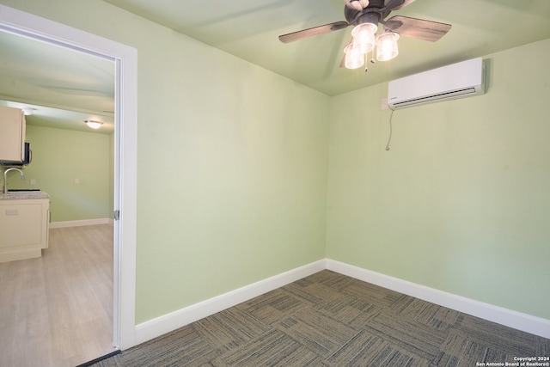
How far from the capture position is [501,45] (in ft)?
6.88

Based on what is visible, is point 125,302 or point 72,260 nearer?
point 125,302

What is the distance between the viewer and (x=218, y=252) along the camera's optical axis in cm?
234

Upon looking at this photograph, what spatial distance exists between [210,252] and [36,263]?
3147 millimetres

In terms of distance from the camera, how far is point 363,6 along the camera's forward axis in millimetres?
1262

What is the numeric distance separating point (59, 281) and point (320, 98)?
395 cm

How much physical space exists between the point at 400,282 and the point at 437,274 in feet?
1.30

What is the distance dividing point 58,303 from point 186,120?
7.39 feet

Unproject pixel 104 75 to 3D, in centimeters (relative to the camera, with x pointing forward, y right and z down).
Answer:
(272, -188, -119)

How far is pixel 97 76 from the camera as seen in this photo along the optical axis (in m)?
2.74

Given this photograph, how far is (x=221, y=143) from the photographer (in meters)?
2.31

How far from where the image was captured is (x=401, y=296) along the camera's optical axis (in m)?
2.69

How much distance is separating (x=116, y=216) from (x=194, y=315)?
42.7 inches

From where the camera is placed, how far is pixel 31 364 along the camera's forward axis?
5.36 feet

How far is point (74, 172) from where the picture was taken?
6074 millimetres

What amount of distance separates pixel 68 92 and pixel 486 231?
202 inches

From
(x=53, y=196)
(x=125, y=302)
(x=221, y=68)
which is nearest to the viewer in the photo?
(x=125, y=302)

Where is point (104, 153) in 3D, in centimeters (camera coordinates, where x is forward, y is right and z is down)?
(653, -450, -79)

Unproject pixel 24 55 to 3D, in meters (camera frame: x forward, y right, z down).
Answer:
(2.29, -2.32, -1.18)

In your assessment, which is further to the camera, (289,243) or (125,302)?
(289,243)

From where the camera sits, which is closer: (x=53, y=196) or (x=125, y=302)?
(x=125, y=302)

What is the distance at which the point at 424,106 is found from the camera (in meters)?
2.63

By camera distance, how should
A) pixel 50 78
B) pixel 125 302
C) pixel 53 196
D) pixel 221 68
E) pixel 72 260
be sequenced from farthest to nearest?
pixel 53 196 > pixel 72 260 > pixel 50 78 > pixel 221 68 > pixel 125 302
